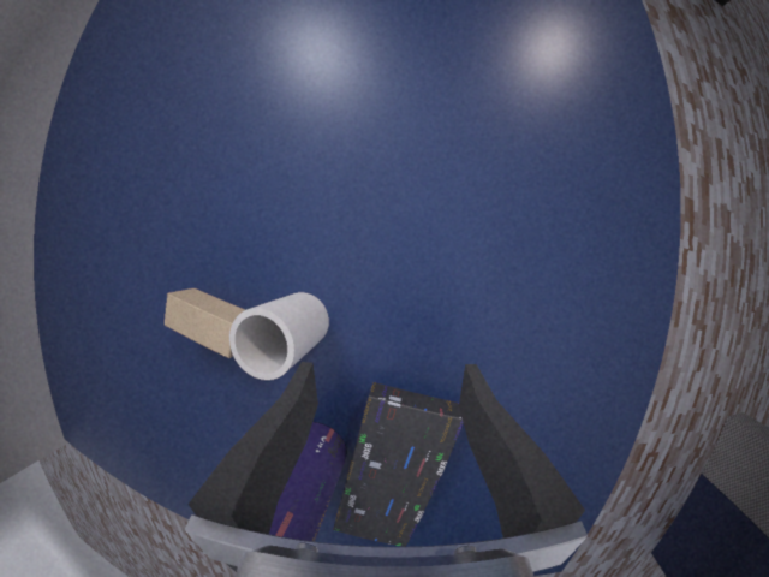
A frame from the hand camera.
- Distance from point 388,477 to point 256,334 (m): 0.146
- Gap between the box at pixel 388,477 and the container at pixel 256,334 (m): 0.051
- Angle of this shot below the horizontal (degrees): 81
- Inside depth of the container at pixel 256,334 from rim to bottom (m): 0.066
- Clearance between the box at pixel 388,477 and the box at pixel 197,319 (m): 0.103
